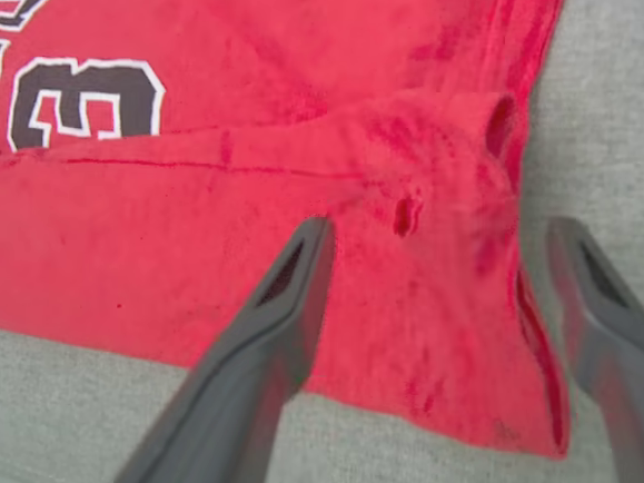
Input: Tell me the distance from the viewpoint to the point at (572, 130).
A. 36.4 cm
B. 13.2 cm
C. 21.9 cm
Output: B
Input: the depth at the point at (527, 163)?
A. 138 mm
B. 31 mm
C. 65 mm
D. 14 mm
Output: A
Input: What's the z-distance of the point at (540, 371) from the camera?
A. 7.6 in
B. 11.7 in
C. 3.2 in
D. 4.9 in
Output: D
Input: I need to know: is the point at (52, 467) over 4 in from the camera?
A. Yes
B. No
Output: A
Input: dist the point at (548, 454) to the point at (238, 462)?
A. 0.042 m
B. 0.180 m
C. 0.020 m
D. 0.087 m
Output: D
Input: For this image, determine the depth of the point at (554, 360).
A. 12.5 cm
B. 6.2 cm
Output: A
